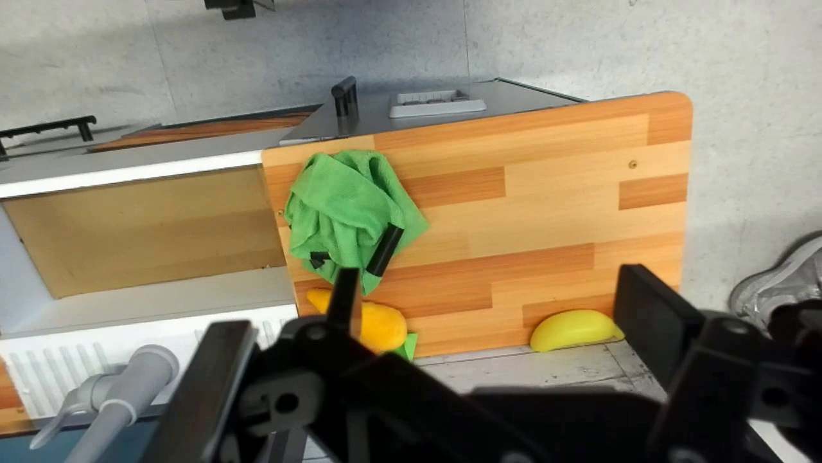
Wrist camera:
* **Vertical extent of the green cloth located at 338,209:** 5.4cm
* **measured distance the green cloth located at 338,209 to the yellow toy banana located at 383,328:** 13.4cm
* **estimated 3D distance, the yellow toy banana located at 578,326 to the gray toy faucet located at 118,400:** 46.0cm
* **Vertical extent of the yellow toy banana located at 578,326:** 2.0cm
